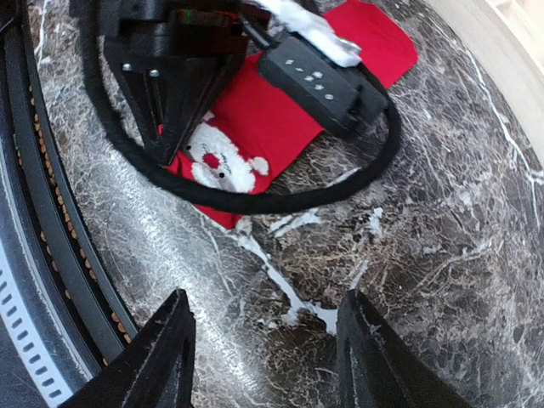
(1) What's the range from the camera to the spot at (403, 199)? Report lengths in centimetres. No need to be exact.
Solution: Close to 18 cm.
(2) is the spot at (185, 127) nearer to camera compared to the spot at (490, 118)
Write 1 for yes and 0 for no.
Solution: 1
(3) Which has the larger depth value, the spot at (243, 145) or the spot at (169, 325)?
Solution: The spot at (243, 145) is more distant.
(4) If you stretched a string from the spot at (111, 215) straight to the spot at (243, 145), how long would it be? Report lengths in centimetres. No need to be exact.
Solution: Around 10 cm, point to point.
(5) Tell me if the spot at (495, 261) is nearer to the camera than 30 cm. Write 1 for yes and 0 for no.
Solution: 1
(6) what depth is the spot at (111, 215) at
Report lengths in centimetres. No need to be exact.
Solution: Its depth is about 18 cm.
(7) Please determine how far apart the spot at (495, 261) and the spot at (185, 127) are. Report lengths in centimetres. No need to be exact.
Solution: That's roughly 24 cm.
